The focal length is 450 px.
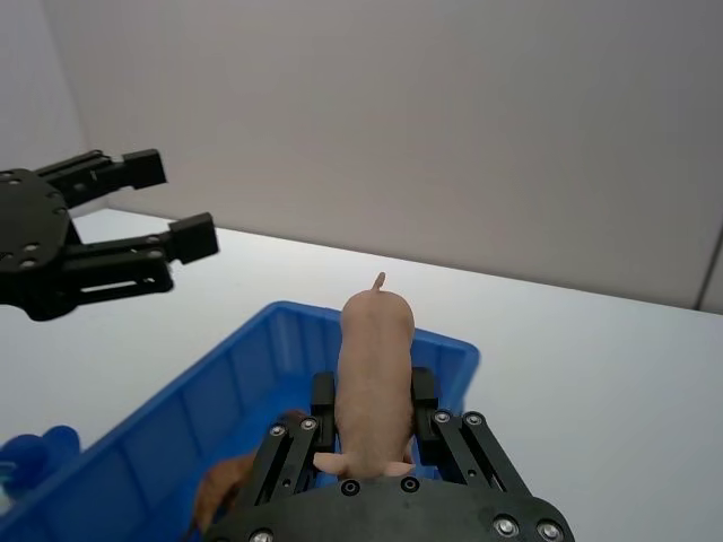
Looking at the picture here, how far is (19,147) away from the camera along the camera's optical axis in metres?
0.69

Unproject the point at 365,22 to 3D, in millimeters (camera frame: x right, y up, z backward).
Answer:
(6, 281, -497)

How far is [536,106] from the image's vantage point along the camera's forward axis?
45.6 centimetres

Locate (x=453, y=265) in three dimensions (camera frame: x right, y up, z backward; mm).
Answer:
(122, 7, -578)

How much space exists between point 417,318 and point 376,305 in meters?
0.31

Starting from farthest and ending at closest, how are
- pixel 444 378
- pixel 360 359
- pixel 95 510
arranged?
pixel 444 378 → pixel 95 510 → pixel 360 359

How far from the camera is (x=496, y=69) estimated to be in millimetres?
458

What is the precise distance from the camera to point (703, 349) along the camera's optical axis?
1.324 ft

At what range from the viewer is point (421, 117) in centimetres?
51.4

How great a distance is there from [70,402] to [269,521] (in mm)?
385

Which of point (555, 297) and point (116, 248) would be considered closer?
point (116, 248)

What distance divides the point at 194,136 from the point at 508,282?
508 mm

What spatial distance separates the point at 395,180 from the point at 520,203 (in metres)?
0.15

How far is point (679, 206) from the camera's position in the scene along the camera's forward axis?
43.4cm

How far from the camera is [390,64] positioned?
504 millimetres

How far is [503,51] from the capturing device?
44.9 centimetres

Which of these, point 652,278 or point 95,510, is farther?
point 652,278

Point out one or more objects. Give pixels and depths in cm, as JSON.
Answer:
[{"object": "pink doll", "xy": [373, 359], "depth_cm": 15.5}, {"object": "box", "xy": [171, 434], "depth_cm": 29.2}]
